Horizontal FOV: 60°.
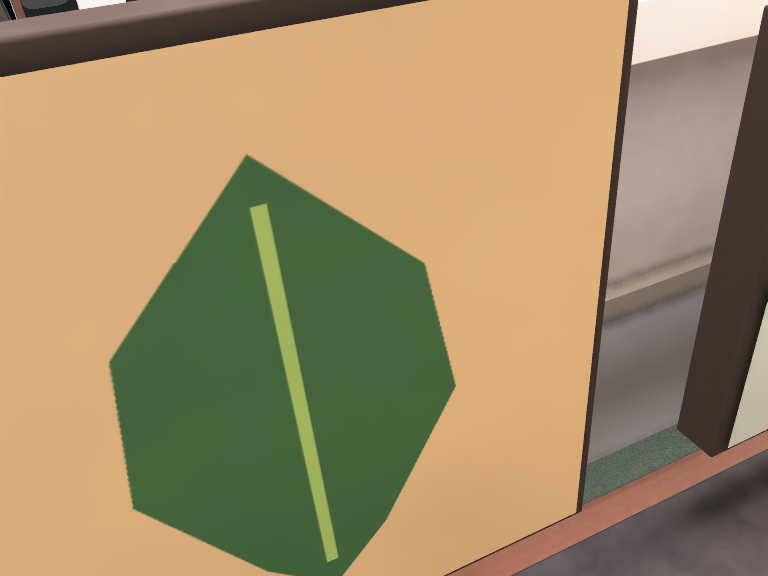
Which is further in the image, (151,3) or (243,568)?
(243,568)

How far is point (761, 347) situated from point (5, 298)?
448 millimetres

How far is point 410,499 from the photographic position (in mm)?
372

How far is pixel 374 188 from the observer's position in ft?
0.881

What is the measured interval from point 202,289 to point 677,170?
198.3 centimetres

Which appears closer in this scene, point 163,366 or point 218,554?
point 163,366

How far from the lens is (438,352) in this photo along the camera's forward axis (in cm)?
32.7

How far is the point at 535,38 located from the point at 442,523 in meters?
0.274

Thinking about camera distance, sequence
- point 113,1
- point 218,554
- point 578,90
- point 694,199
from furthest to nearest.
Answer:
point 694,199, point 113,1, point 218,554, point 578,90

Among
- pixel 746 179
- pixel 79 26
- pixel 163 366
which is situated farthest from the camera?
pixel 746 179

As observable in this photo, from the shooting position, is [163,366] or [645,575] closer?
[163,366]

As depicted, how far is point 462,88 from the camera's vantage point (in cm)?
26.4

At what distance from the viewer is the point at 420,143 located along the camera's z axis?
268 millimetres

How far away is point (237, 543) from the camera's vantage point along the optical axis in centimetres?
33.2

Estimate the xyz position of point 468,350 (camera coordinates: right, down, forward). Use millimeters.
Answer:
(43, 32, 335)

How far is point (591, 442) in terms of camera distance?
1.671 metres

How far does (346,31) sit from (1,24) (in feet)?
0.373

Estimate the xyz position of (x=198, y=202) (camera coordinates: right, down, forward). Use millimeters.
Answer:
(-67, -31, 241)

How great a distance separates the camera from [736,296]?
43.7 cm

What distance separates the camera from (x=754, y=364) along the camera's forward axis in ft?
1.504

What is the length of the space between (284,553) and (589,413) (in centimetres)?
20.0

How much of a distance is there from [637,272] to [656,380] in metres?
0.413

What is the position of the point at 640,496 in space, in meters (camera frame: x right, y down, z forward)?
(0.580, 0.471, 1.501)
